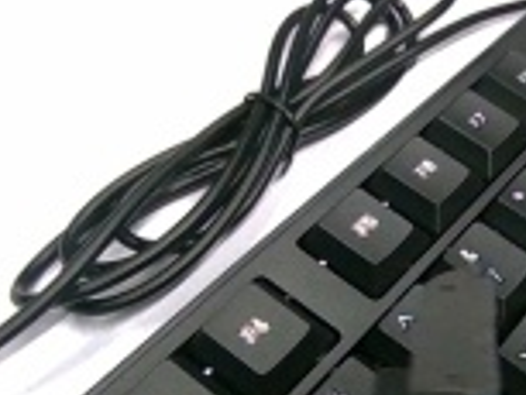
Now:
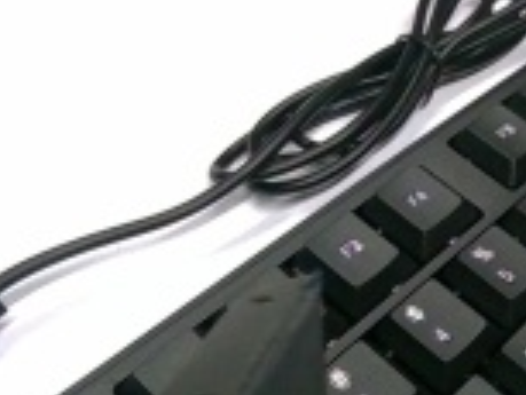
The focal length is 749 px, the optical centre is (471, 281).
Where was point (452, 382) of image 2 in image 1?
out of view
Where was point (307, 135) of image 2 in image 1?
[135, 231]
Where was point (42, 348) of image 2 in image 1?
out of view
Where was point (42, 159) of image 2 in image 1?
out of view
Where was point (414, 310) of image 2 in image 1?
out of view
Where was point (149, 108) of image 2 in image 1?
out of view
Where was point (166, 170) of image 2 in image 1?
out of view
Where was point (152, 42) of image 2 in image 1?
out of view
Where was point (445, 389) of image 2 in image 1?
out of view
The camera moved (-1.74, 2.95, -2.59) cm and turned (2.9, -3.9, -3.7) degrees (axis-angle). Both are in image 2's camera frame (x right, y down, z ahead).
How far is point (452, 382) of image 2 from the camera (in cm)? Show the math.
Same point in image 1: out of view, so can't triangulate
Estimated depth ≈ 13.5 cm
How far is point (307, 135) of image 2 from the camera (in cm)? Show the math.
Same point in image 1: (135, 231)
Lens distortion: small
Without the rotation = (135, 231) rotated by (-2.9, 3.9, 3.7) degrees = (198, 251)
Parallax in y = 251 − 135 = 116 px
Pixels from centre = 251 − 281 = -30 px
Depth = (focal length × move down − pixels from centre × move ahead) ÷ parallax = (749 × 2.95 − (-30) × (-2.59)) ÷ 116 = (2209.55 − 77.7) ÷ 116 = 2131.85 ÷ 116 = 18.4 cm
